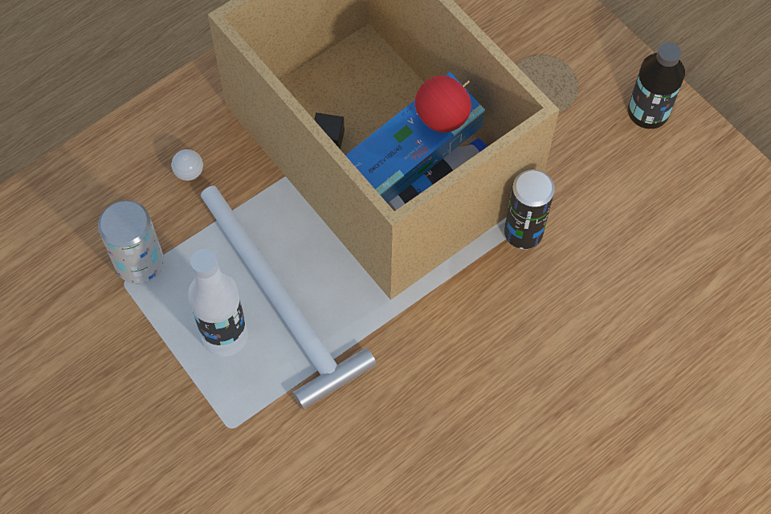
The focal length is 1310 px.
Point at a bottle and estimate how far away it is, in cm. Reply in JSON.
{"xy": [657, 87], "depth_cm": 175.1}
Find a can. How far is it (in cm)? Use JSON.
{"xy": [131, 241], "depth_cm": 163.0}
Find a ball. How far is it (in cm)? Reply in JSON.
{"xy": [187, 165], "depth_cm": 177.0}
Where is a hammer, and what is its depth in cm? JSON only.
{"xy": [289, 311], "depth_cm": 169.6}
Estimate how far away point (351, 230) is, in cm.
169.1
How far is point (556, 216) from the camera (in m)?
1.785
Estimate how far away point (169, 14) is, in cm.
271.4
